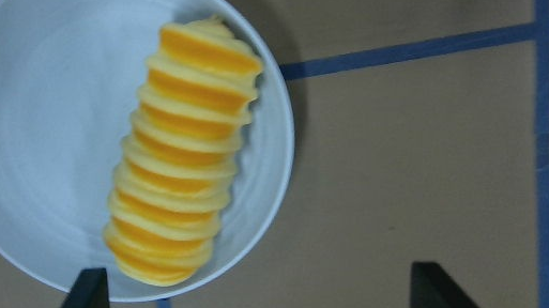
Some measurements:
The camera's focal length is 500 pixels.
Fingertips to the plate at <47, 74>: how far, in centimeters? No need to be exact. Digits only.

19

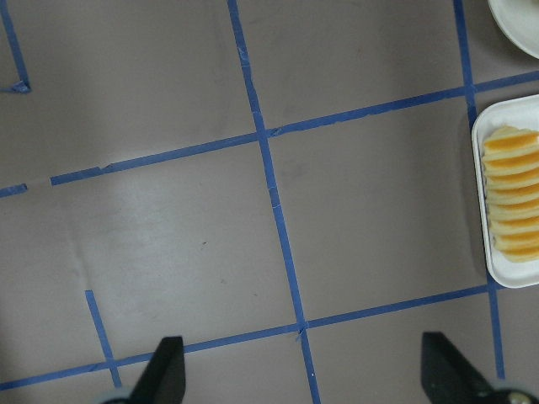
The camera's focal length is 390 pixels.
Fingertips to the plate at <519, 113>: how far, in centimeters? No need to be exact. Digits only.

42

